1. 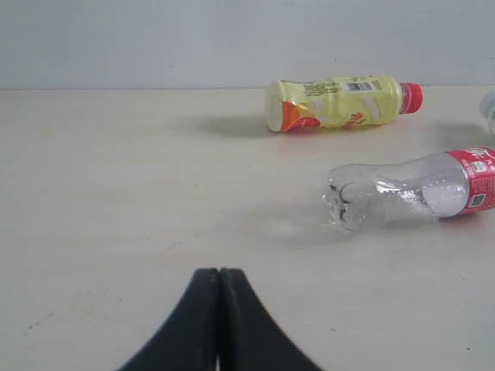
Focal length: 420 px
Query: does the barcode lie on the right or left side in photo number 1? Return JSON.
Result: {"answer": "right"}
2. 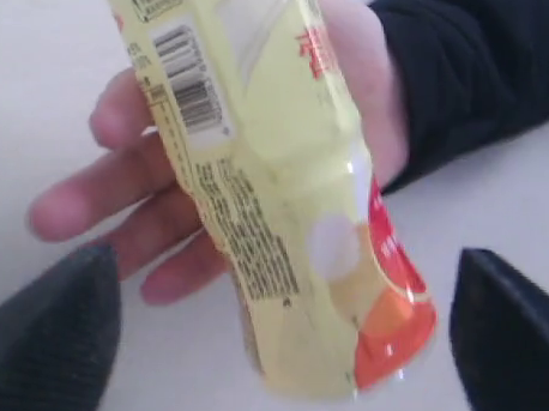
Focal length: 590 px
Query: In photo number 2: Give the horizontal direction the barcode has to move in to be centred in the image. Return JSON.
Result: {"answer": "right"}
